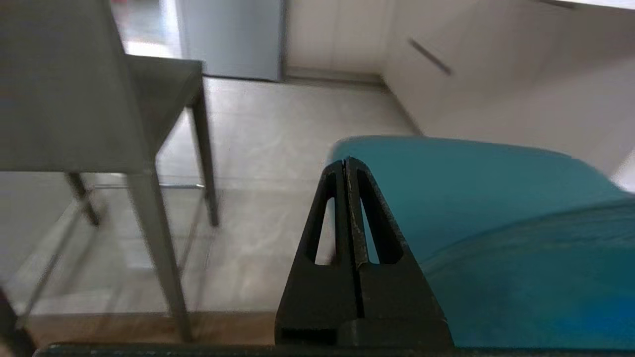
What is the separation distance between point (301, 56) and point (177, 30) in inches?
32.06

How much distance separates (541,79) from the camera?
92.2 cm

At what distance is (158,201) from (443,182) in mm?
438

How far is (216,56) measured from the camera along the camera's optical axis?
213.3 centimetres

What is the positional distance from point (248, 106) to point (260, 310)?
130.0 centimetres

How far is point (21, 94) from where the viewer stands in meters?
0.38

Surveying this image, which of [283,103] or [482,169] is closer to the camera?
[482,169]

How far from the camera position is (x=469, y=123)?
4.160ft

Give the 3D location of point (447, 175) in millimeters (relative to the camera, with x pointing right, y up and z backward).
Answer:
(162, 5, -408)

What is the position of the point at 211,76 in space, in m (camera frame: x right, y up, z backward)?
(-0.747, 0.707, -2.184)

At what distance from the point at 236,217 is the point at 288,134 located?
666 mm

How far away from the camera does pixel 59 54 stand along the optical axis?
35.5 cm

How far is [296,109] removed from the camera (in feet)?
6.37

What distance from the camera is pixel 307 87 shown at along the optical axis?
7.289ft

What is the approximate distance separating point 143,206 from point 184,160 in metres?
0.96

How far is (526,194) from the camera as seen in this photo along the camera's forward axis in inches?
15.65

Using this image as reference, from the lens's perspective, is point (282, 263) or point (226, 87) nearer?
point (282, 263)

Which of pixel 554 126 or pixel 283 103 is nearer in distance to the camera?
pixel 554 126

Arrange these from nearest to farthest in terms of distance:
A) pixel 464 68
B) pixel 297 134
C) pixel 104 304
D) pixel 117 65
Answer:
pixel 117 65
pixel 104 304
pixel 464 68
pixel 297 134

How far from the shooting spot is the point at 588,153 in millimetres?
782

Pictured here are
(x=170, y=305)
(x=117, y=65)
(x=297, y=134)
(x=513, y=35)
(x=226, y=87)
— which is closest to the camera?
(x=117, y=65)

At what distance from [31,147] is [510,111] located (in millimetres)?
1195

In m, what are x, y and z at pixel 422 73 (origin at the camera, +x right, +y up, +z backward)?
(0.540, 0.563, -1.691)
